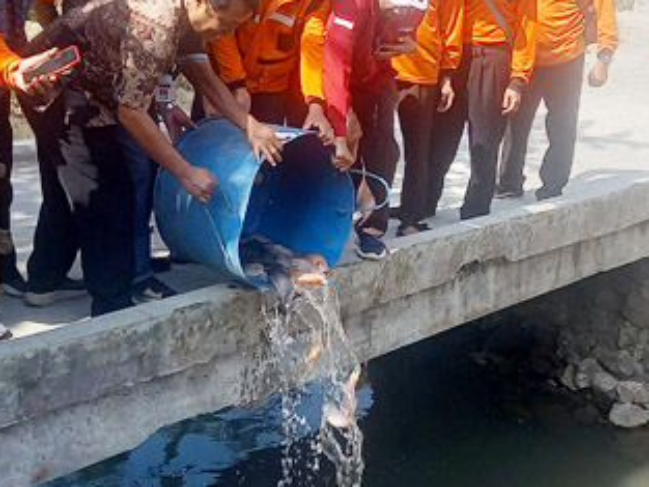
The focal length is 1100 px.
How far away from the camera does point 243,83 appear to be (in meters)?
4.71

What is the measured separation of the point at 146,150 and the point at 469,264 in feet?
7.50

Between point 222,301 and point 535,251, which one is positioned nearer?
point 222,301

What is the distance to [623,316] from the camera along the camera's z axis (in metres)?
7.59

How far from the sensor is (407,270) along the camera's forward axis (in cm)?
527

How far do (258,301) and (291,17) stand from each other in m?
1.24

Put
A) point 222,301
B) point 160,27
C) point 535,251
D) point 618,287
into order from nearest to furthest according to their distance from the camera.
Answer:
point 160,27, point 222,301, point 535,251, point 618,287

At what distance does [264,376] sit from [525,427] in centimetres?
316

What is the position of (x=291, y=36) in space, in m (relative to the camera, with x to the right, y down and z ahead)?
(-0.15, -0.92, 4.81)

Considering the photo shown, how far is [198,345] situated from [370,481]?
8.48 feet

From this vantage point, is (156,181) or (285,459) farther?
(285,459)

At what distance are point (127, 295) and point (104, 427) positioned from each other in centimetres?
52

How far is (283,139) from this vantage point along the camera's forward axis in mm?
4147

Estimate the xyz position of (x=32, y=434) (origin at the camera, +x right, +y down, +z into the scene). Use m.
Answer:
(-1.03, 0.67, 3.98)

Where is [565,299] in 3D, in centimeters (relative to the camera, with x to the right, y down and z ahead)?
(172, 40, 786)

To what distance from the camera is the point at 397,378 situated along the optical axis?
26.0 ft

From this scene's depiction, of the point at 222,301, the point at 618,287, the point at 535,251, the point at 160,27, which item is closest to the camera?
the point at 160,27

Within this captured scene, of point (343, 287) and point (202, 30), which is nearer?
point (202, 30)

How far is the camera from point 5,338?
3.99 m

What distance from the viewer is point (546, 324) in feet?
26.1

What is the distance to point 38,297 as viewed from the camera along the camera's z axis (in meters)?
4.50

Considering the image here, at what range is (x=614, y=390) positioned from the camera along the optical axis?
744cm

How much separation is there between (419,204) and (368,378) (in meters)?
2.66
